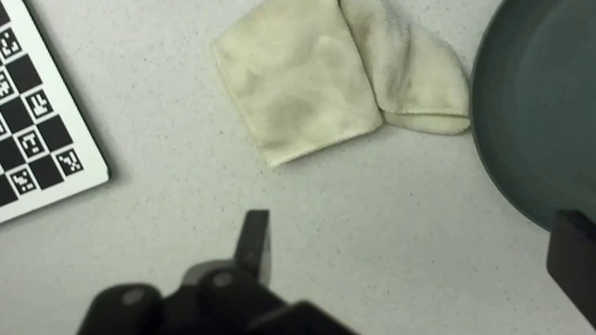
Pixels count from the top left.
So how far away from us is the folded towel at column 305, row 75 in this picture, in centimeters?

Approx. 40.9 cm.

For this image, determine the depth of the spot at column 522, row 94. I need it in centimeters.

Approx. 40.4 cm.

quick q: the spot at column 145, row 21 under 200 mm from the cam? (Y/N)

N.

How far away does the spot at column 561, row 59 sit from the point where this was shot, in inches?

Approx. 15.4 in.

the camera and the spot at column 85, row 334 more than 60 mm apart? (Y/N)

Y.

